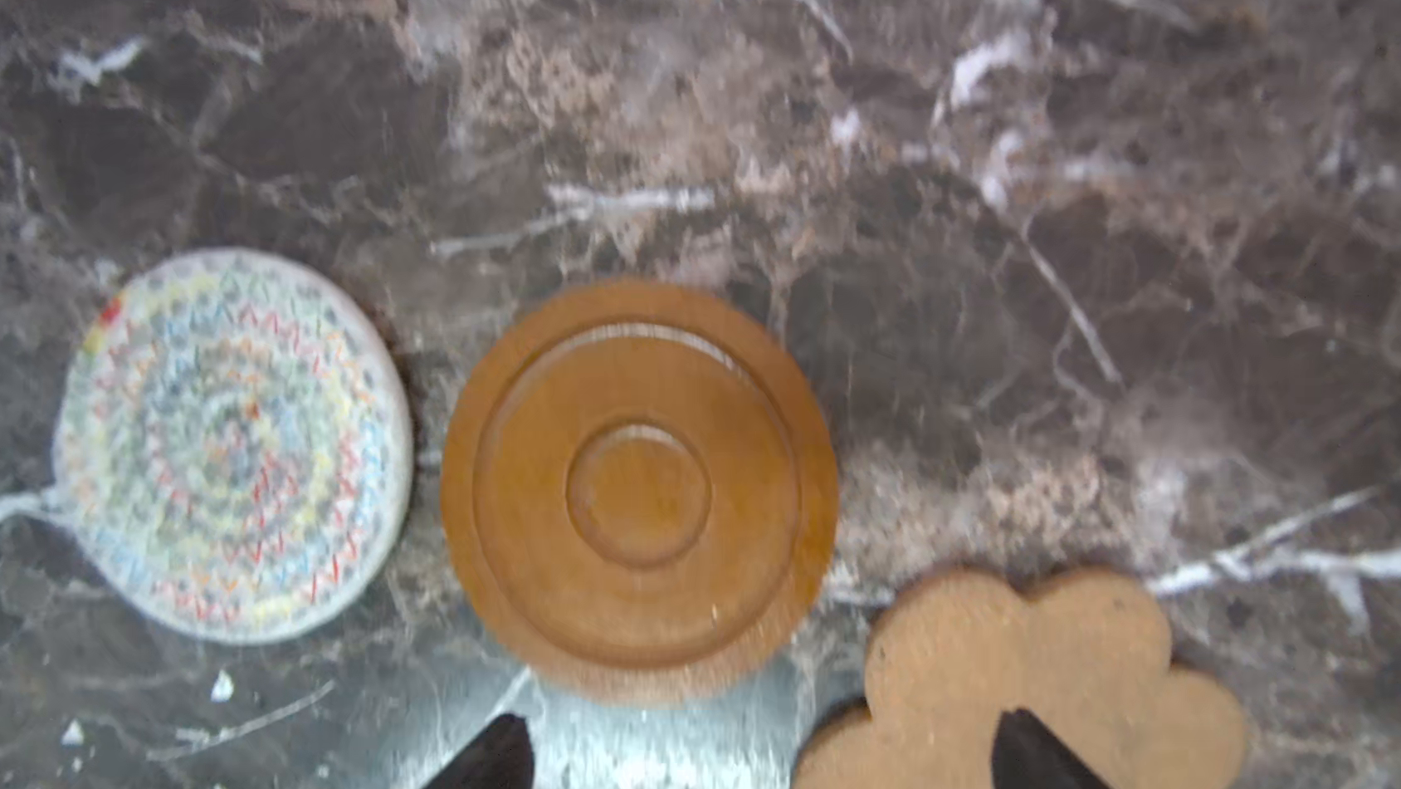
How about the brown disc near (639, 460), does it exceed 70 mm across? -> Yes
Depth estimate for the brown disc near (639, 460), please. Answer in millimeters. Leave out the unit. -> 155
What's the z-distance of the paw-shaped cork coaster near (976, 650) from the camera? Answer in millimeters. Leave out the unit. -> 155
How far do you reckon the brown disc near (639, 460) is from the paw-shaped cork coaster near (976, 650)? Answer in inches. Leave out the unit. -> 4.2
